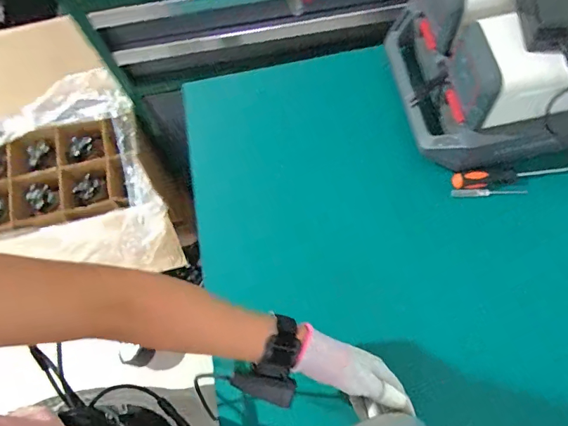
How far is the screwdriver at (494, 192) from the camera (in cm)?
60.8
